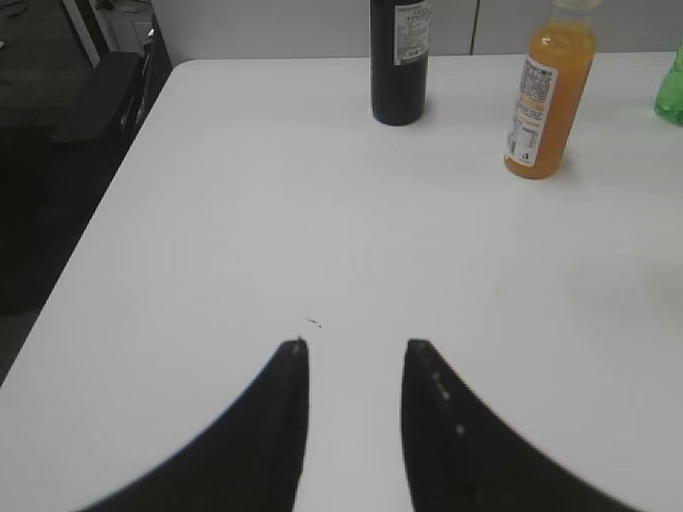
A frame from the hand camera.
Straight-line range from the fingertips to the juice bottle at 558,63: thirty-eight centimetres.
